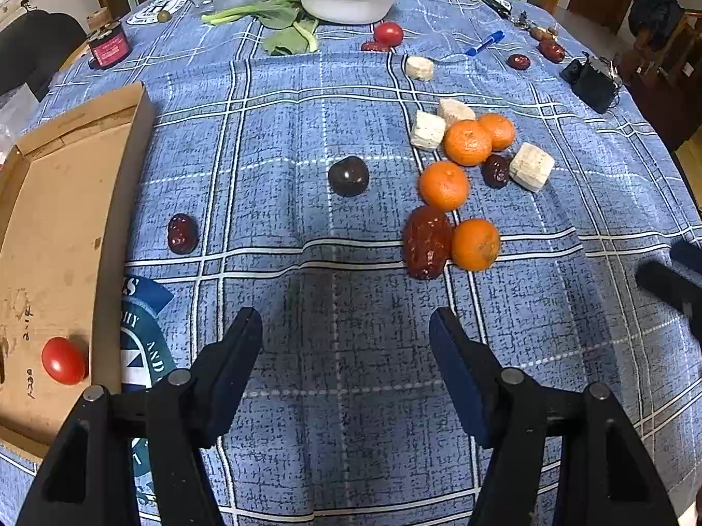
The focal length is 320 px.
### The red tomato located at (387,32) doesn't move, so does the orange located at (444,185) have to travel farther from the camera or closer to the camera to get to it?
farther

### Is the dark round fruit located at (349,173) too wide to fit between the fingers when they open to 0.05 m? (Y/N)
N

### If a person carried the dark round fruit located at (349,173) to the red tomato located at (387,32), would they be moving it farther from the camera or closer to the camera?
farther

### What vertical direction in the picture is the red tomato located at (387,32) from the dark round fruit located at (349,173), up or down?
up

